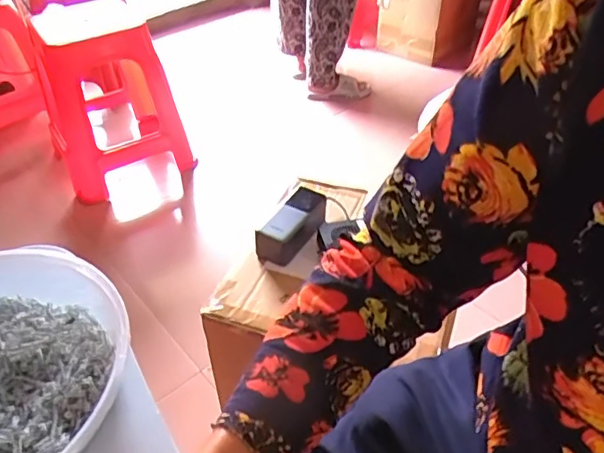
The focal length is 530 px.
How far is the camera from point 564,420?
293 millimetres

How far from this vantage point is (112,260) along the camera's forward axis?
150.5 centimetres

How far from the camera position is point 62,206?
5.479 ft

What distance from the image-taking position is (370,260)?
1.153 feet

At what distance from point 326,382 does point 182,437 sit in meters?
0.869

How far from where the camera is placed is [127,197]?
66.40 inches

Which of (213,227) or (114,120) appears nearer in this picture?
(213,227)

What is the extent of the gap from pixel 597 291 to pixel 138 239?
1425 millimetres

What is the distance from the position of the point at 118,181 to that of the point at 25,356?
1378 mm

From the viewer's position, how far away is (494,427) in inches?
14.56

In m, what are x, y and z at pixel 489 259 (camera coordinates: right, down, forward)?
(0.121, 0.021, 0.342)

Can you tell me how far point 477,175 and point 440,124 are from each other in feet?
0.148

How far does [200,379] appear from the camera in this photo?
1.168 meters

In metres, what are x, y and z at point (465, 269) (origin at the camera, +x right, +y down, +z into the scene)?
(0.107, 0.028, 0.347)

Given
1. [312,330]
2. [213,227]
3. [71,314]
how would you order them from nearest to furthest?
[312,330] → [71,314] → [213,227]

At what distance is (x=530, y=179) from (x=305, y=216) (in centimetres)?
49.8

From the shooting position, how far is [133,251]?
1.552m

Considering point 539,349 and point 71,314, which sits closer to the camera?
point 539,349

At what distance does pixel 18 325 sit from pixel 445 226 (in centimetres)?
29.0

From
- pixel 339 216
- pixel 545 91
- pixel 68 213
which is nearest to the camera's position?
pixel 545 91

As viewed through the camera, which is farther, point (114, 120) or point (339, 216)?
point (114, 120)

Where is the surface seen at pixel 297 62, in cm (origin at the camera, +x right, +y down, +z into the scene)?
(-2.1, -70.3, 224.7)

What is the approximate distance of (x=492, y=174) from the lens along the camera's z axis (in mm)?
291
